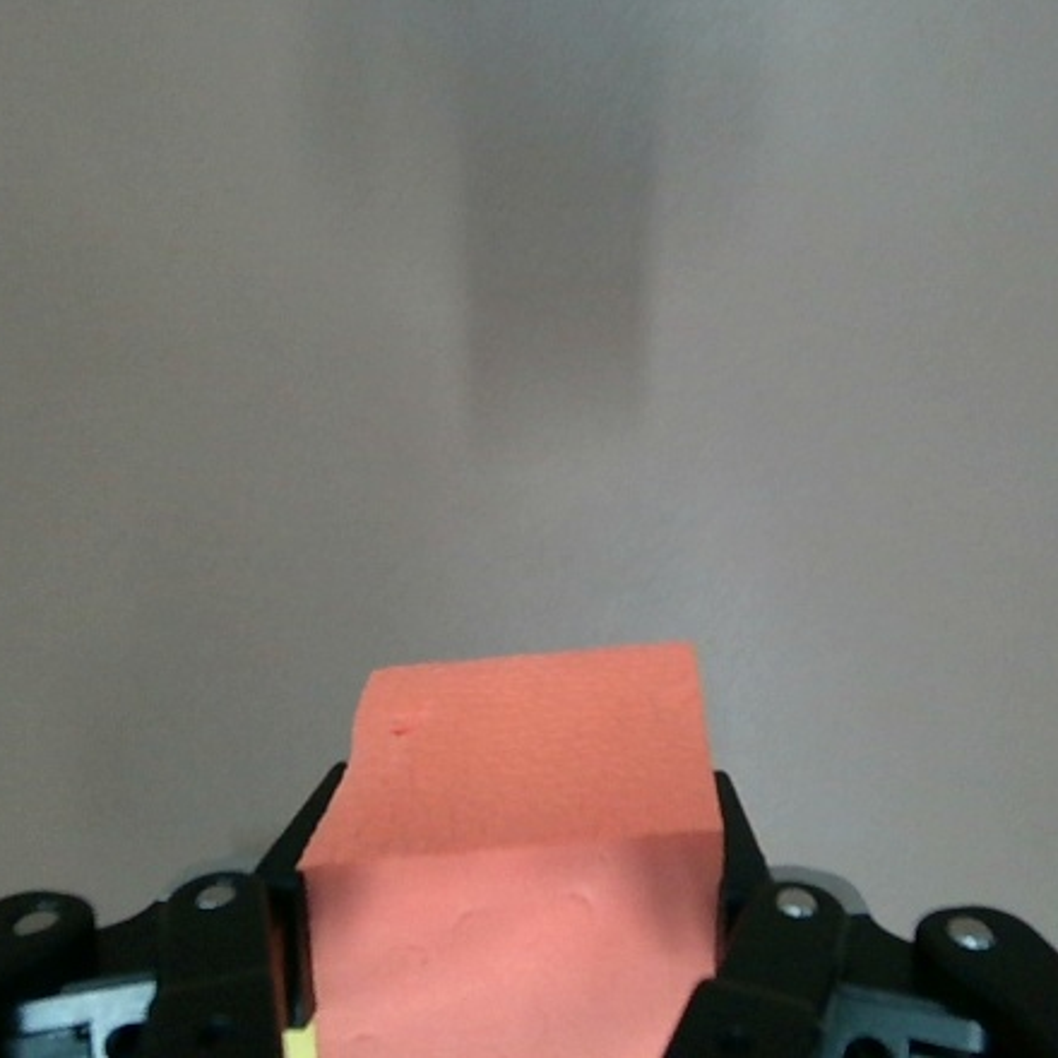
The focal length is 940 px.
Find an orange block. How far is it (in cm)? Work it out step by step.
Position in the image: (510, 866)
Endpoints: (306, 851), (720, 851)
Span in the image = 720 - 306 = 414 px
Actual span ≈ 5.6 cm
Depth = focal length · actual span / span in the image = 940 · 5.6 / 414 = 12.7 cm
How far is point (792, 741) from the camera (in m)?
0.363
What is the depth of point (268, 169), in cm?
31.9
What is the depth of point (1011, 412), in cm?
32.9
